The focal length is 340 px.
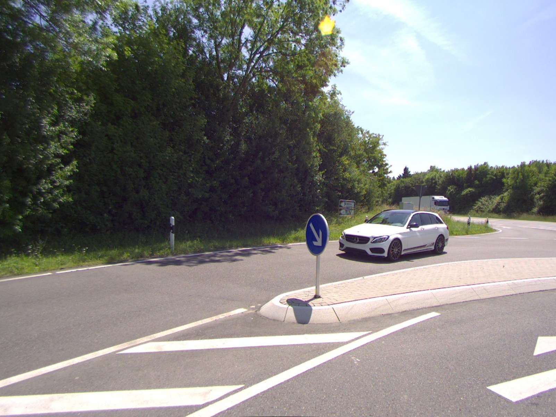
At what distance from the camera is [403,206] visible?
24.7 meters

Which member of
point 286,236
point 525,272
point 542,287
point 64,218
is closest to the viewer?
point 542,287

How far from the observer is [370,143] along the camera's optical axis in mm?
30746

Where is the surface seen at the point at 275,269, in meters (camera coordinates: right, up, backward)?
(-0.07, -1.37, -7.90)

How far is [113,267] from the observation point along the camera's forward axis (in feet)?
25.0

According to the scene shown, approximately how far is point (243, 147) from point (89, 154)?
20.1 feet

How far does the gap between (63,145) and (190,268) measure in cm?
476

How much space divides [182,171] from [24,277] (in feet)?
26.0

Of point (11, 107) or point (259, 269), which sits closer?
point (259, 269)

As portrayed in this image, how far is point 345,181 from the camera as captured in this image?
23.3 m

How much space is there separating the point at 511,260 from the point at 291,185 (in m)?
11.2

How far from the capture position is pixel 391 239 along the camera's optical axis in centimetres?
1019

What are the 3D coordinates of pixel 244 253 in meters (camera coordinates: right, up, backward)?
(-0.96, -1.24, -9.77)

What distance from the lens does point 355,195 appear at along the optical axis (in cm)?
2354

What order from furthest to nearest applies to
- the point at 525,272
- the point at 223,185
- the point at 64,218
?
the point at 223,185
the point at 64,218
the point at 525,272

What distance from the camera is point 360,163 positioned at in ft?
91.7

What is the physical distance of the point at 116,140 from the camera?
12.1 m

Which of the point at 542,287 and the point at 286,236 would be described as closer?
the point at 542,287

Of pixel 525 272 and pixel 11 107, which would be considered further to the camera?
pixel 11 107

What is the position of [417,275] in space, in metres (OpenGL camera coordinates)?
(2.80, -1.29, -6.82)

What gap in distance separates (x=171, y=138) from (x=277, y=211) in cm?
684

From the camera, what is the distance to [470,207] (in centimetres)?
7446

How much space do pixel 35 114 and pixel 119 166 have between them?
10.2ft
